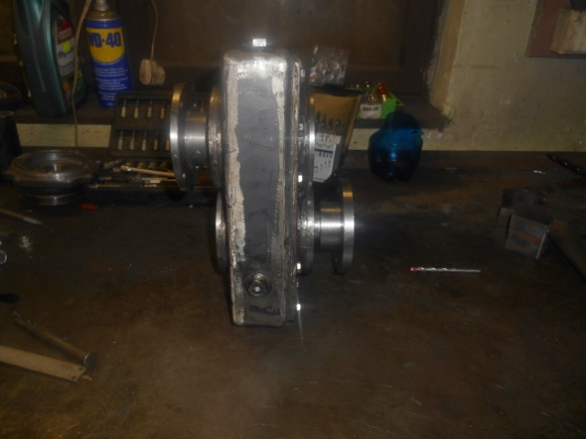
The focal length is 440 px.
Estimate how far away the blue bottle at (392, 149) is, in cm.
66.4
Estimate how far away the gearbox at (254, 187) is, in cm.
35.6
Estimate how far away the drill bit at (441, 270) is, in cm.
42.2
